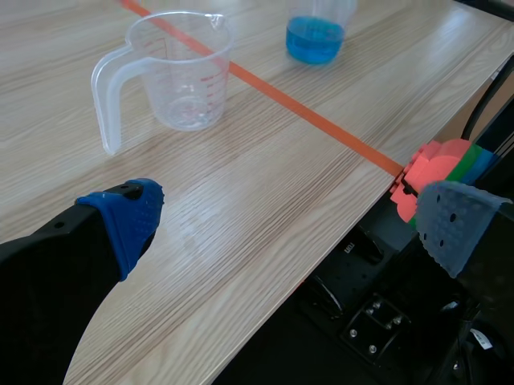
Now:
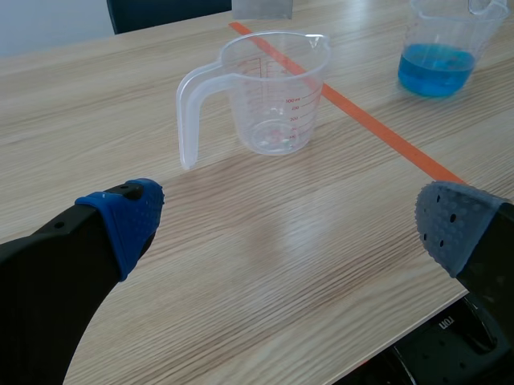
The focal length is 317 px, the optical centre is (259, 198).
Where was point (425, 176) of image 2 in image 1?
[321, 133]
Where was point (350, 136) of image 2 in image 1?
[256, 105]
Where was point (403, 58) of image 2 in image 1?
[288, 30]
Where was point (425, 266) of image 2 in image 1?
[332, 202]
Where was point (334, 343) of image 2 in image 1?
[278, 273]
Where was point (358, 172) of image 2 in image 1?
[269, 136]
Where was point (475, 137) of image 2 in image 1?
[352, 96]
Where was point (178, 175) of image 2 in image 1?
[104, 161]
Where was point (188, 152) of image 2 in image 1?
[111, 138]
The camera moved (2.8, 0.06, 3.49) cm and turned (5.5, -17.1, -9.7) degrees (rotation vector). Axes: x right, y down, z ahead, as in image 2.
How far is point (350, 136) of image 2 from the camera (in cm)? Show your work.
Match in image 1: (256, 105)
Lens distortion: small
Corrected for the turn = (256, 105) rotated by (-5.5, 17.1, 9.7) degrees = (366, 143)
Shift in x = 366 - 350 = 16 px
Pixels from centre = 366 - 259 = 107 px
Depth = (focal length * move right - pixels from centre * move ahead) / shift = (317 * 2.8 - 107 * 3.49) / 16 = (887.6 - 373.43) / 16 = 514.17 / 16 = 32.1 cm
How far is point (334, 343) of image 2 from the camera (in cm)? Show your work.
Match in image 1: (278, 273)
Lens distortion: small
Corrected for the turn = (278, 273) rotated by (-5.5, 17.1, 9.7) degrees = (362, 323)
Shift in x = 362 - 334 = 28 px
Pixels from centre = 362 - 259 = 103 px
Depth = (focal length * move right - pixels from centre * move ahead) / shift = (317 * 2.8 - 103 * 3.49) / 28 = (887.6 - 359.47) / 28 = 528.13 / 28 = 18.9 cm
